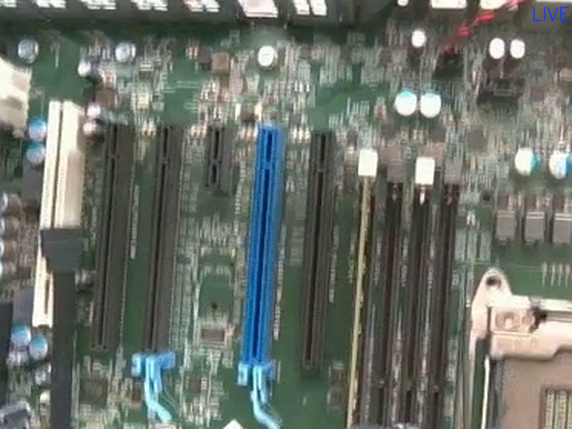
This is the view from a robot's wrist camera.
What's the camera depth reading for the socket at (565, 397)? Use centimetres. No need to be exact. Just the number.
21
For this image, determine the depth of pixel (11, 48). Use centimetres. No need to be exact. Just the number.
26
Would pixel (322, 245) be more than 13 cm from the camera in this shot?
Yes
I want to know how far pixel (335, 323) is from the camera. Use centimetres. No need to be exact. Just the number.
23
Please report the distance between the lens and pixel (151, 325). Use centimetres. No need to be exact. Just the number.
24
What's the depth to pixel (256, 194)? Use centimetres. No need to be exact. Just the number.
23
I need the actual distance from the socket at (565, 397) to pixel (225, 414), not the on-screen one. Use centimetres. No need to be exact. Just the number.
13
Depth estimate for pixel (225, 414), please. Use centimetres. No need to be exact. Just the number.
24
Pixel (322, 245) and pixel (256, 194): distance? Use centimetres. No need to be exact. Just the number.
3
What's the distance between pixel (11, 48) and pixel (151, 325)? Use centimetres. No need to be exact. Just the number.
13
